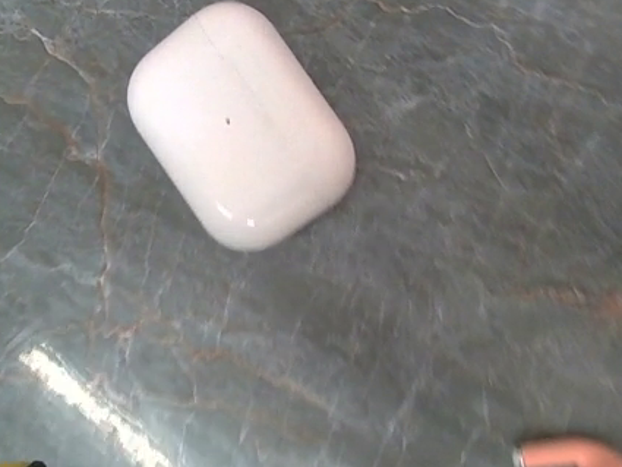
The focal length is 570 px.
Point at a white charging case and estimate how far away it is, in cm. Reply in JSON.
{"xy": [227, 110], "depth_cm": 14.0}
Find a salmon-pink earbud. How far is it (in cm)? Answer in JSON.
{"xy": [597, 463], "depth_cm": 14.8}
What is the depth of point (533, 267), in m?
0.15
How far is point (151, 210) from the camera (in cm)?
16.4
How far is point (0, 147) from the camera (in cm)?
16.8
